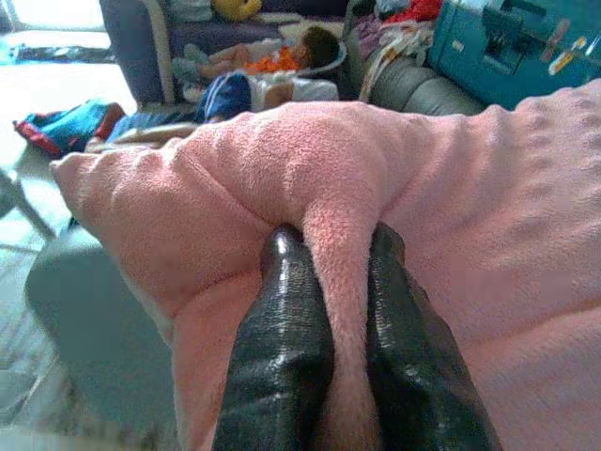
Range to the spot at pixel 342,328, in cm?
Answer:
~6.1 cm
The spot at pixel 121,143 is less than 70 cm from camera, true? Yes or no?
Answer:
No
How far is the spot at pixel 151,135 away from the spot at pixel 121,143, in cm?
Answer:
~7.9 cm
